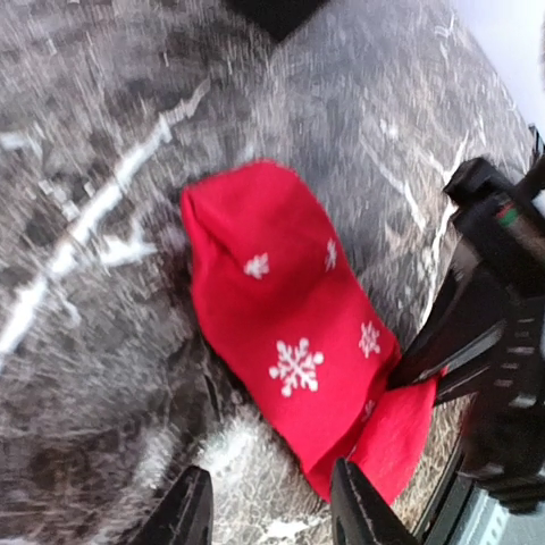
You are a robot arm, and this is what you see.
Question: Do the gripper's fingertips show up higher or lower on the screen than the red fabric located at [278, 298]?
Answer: lower

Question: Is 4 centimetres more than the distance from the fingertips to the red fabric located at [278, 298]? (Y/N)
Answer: N

